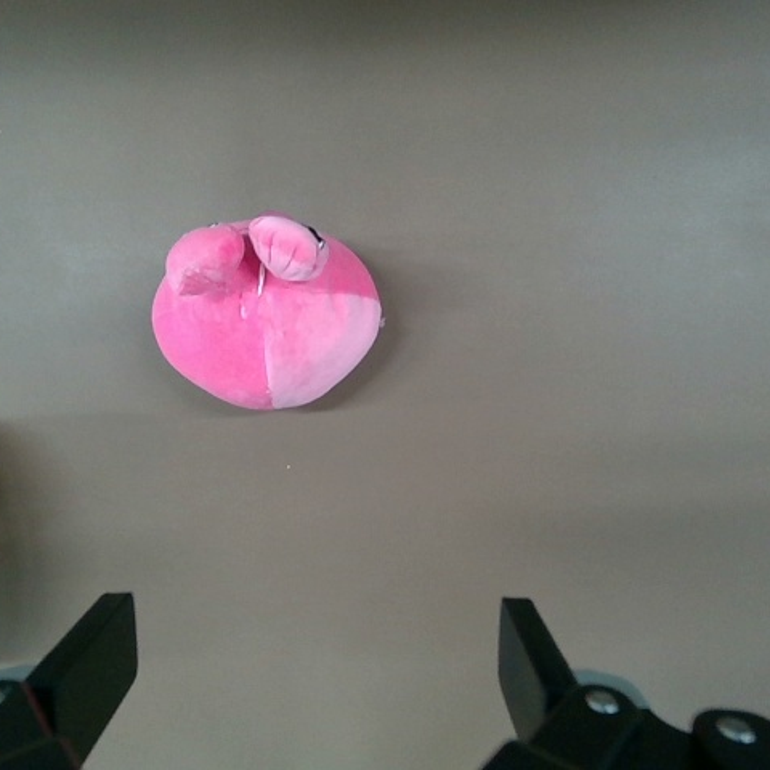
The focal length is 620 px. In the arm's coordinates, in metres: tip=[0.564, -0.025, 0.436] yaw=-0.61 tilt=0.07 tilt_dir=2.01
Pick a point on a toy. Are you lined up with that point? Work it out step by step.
Toy: at (267, 305)
Where the gripper would land: (375, 412)
Gap right in the picture ≈ -0.073 m
Gap up in the picture ≈ 0.095 m
Picture right, in the arm's axes = (cos(yaw), sin(yaw)) = (cos(-0.61), sin(-0.61)) = (0.820, -0.573)
Picture up, in the arm's axes = (-sin(yaw), cos(yaw)) = (0.573, 0.820)
Move = gap right × picture right + gap up × picture up = -0.073 × (0.820, -0.573) + 0.095 × (0.573, 0.820) = (-0.005, 0.120) m
Goal = tip + move = (0.564, -0.025) + (-0.005, 0.120) = (0.559, 0.095) m
Distance to move = √((-0.005)² + 0.120²) = 0.120 m
Lined up (within 0.02 m)? 0.120 ≥ 0.02, so no
